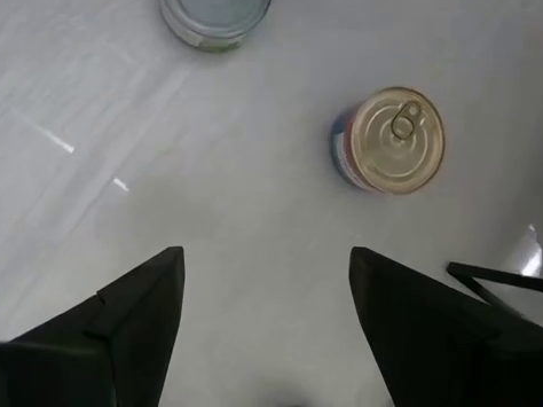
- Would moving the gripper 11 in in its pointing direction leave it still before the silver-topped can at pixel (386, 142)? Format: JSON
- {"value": false}
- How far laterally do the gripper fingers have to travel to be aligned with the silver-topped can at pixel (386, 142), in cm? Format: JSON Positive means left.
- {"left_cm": -11}
